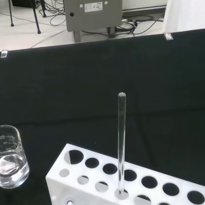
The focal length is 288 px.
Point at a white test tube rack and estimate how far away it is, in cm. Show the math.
Location: (128, 184)
Endpoints: (46, 181), (189, 181)
Apparent size = 189 - 46 = 143 px
Physical size ~ 19.9 cm
Distance = focal length * physical size / apparent size = 288 * 19.9 / 143 = 40.1 cm
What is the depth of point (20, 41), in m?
2.507
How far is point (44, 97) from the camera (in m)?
0.707
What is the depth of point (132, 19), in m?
2.554
